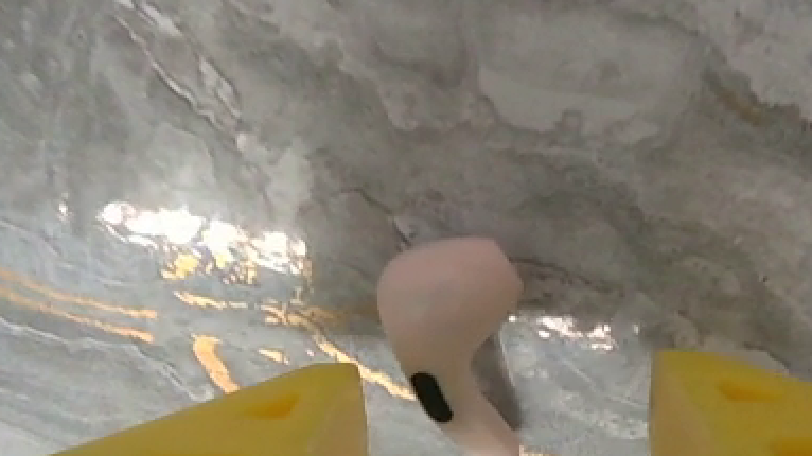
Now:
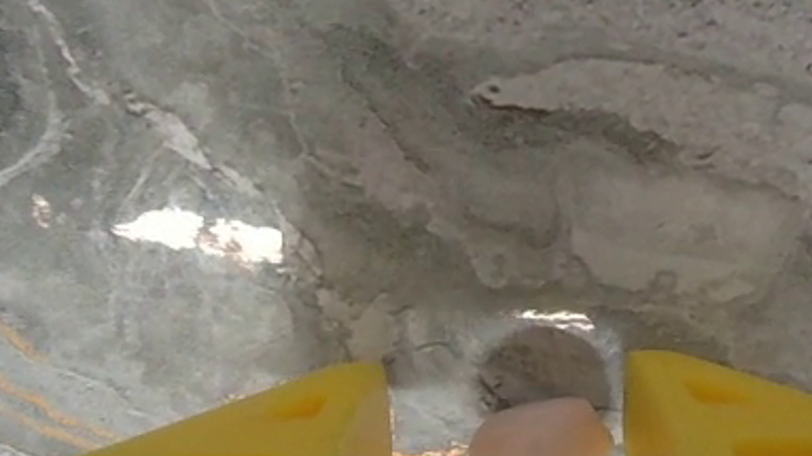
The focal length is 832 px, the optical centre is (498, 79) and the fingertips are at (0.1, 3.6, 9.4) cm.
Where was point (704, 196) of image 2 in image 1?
[606, 31]
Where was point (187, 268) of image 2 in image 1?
[113, 112]
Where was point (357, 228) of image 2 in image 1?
[272, 67]
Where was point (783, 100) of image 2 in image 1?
out of view
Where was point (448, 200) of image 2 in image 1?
[358, 37]
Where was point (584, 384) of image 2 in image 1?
[496, 232]
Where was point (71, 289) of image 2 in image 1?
[3, 135]
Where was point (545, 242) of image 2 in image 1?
[453, 81]
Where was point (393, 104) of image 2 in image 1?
out of view
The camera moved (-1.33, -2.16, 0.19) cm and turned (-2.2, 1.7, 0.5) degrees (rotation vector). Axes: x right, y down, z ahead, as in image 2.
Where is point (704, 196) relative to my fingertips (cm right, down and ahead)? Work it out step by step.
Match in image 1: (606, 31)
Lens distortion: small
With the camera's turn undone = (606, 31) rotated by (2.2, -1.7, -0.5) degrees = (581, -2)
Shift in y = -2 − 196 = -198 px
Pixels from centre = -2 − 79 = -81 px
Depth = (focal length × move down − pixels from centre × move ahead) ÷ shift = (832 × (-2.16) − (-81) × 0.19) ÷ (-198) = (-1797.12 − (-15.39)) ÷ (-198) = -1781.73 ÷ (-198) = 9.0 cm
Right of the camera = (x − centre x) × depth ÷ focal length = (704 − 498) × 9.0 ÷ 832 = 2.2 cm
Down from the camera = (y − centre y) × depth ÷ focal length = (196 − 79) × 9.0 ÷ 832 = 1.3 cm
From the fingertips = (right, down, depth) − fingertips = (2.2, 1.3, 9.0) − (0.1, 3.6, 9.4) = (2.1, -2.3, -0.4) cm
Would the fingertips close on that exact spot? no
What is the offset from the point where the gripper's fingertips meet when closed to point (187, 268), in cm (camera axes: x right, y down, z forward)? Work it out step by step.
Match in image 1: (113, 112)
Lens distortion: small
With the camera's turn undone = (113, 112) rotated by (2.2, -1.7, -0.5) degrees = (83, 84)
Shift in y = 84 − 268 = -184 px
Pixels from centre = 84 − 79 = 5 px
Depth = (focal length × move down − pixels from centre × move ahead) ÷ shift = (832 × (-2.16) − 5 × 0.19) ÷ (-184) = (-1797.12 − 0.95) ÷ (-184) = -1798.07 ÷ (-184) = 9.8 cm
Right of the camera = (x − centre x) × depth ÷ focal length = (187 − 498) × 9.8 ÷ 832 = -3.7 cm
Down from the camera = (y − centre y) × depth ÷ focal length = (268 − 79) × 9.8 ÷ 832 = 2.2 cm
From the fingertips = (right, down, depth) − fingertips = (-3.7, 2.2, 9.8) − (0.1, 3.6, 9.4) = (-3.8, -1.4, 0.4) cm
Would the fingertips close on that exact spot? maybe
